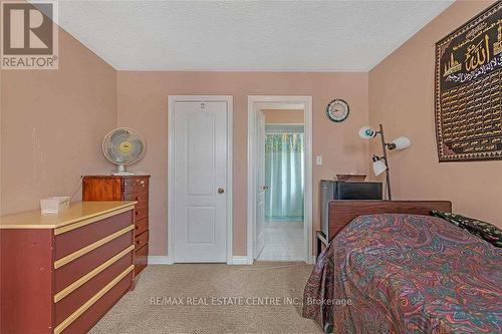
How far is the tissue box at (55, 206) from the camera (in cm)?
189.1
